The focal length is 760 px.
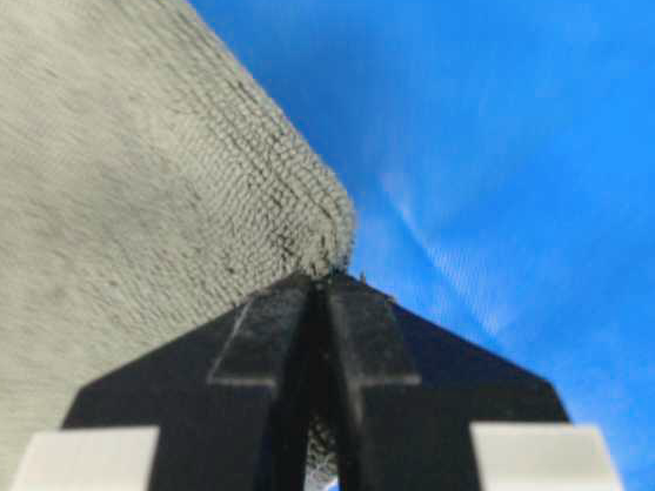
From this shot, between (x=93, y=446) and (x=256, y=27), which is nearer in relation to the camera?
(x=93, y=446)

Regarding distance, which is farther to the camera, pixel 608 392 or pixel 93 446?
pixel 608 392

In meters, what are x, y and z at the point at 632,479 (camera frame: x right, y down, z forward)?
(0.108, 0.083, 0.270)

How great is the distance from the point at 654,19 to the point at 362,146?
11.6 centimetres

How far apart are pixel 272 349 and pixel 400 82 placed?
0.559ft

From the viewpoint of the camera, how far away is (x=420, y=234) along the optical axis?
25.7 centimetres

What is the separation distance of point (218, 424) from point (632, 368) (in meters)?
0.225

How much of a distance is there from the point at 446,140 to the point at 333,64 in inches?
1.80

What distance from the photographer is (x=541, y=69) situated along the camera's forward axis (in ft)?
0.863

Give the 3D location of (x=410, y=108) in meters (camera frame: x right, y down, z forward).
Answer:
(0.028, -0.046, 0.257)

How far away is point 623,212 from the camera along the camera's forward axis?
26.9 centimetres

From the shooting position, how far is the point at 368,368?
9.5 cm

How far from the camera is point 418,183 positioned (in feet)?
0.845

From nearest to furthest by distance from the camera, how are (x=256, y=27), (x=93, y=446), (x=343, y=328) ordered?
(x=93, y=446) → (x=343, y=328) → (x=256, y=27)

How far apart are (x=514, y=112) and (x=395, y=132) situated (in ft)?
0.138

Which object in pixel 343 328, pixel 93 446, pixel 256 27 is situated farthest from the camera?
pixel 256 27

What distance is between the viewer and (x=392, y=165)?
0.841 feet

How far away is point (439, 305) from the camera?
258mm

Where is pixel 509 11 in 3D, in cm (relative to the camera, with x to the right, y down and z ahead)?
(6.2, -8.0, 26.1)

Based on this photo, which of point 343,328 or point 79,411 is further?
point 343,328

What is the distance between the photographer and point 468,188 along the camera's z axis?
260 mm

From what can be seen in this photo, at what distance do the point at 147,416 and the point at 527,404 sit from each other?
0.134 feet

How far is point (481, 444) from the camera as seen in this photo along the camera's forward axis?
78 mm
